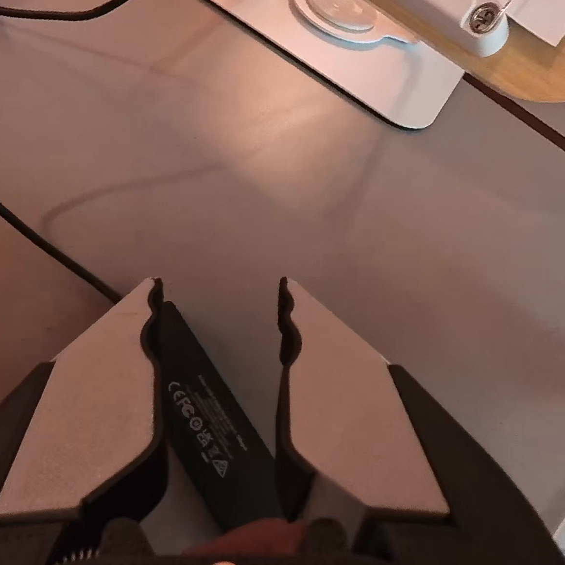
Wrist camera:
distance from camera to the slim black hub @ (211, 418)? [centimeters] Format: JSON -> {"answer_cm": 15.3}
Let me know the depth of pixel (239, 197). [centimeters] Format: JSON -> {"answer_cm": 22.7}
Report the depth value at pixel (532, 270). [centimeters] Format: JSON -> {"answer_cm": 28.6}
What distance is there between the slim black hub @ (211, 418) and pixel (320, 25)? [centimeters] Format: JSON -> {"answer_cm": 31.1}
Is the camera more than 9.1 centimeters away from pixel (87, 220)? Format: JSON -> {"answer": true}
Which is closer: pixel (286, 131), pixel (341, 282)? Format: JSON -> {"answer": "pixel (341, 282)"}
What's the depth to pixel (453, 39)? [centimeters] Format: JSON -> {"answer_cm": 22.5}
